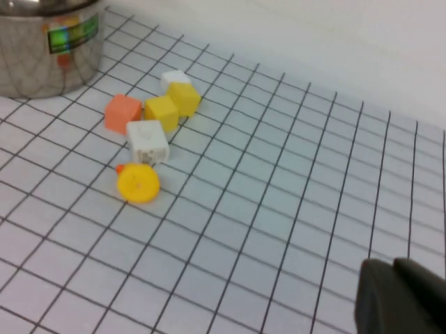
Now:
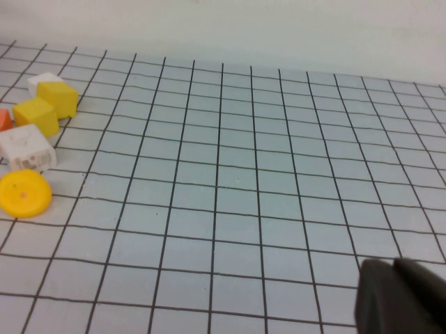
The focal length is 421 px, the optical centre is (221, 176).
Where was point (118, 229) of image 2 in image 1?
[203, 235]
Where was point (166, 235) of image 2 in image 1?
[240, 254]
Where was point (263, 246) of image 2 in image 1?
[321, 290]
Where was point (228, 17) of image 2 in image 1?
[355, 52]
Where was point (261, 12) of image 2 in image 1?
[389, 56]
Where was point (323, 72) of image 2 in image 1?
[434, 125]
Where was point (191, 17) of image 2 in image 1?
[319, 44]
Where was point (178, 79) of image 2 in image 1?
[289, 99]
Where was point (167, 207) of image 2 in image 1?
[247, 226]
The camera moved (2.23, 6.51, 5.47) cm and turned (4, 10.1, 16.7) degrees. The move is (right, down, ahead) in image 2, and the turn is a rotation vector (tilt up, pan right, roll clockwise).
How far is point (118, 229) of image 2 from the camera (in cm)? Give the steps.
Match in image 1: (203, 235)
Lens distortion: small
Corrected for the turn = (203, 235) rotated by (-4, -10.1, -16.7) degrees = (151, 280)
Shift in y = 280 − 229 = 51 px
Pixels from centre = 280 − 176 = 104 px
Depth = (focal length × move down − pixels from centre × move ahead) / shift = (421 × 6.51 − 104 × 5.47) / 51 = (2740.71 − 568.88) / 51 = 2171.83 / 51 = 42.6 cm
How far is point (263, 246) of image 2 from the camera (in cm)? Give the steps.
Match in image 1: (321, 290)
Lens distortion: small
Corrected for the turn = (321, 290) rotated by (-4, -10.1, -16.7) degrees = (279, 295)
Shift in y = 295 − 246 = 49 px
Pixels from centre = 295 − 176 = 119 px
Depth = (focal length × move down − pixels from centre × move ahead) / shift = (421 × 6.51 − 119 × 5.47) / 49 = (2740.71 − 650.93) / 49 = 2089.78 / 49 = 42.6 cm
